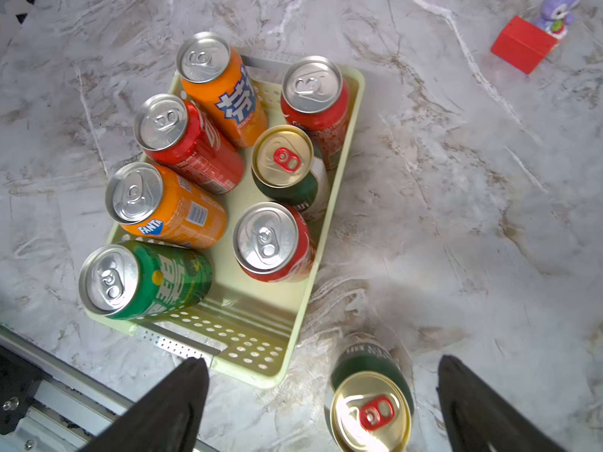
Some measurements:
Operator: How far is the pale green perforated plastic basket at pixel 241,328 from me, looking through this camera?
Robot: I'd estimate 30.0 centimetres.
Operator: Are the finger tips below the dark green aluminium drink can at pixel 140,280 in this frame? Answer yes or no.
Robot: Yes.
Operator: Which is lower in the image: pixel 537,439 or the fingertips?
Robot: Pixel 537,439 is lower in the image.
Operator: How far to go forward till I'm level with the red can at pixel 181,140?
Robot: 17.4 centimetres along the approach axis.
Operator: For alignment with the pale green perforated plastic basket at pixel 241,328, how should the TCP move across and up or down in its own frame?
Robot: It's 9.8 centimetres to the left and 14.8 centimetres down in the gripper's frame.
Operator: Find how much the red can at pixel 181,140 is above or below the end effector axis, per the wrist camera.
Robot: 4.9 centimetres up in the tool frame.
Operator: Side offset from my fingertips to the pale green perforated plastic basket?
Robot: From here, 9.8 centimetres to the left.
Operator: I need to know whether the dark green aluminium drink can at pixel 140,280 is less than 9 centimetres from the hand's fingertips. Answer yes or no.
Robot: No
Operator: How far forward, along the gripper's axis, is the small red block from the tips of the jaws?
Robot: Close to 30.5 centimetres.
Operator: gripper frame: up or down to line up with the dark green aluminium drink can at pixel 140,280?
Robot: In the gripper frame, pointing straight at the dark green aluminium drink can at pixel 140,280 requires the gripper to move down.
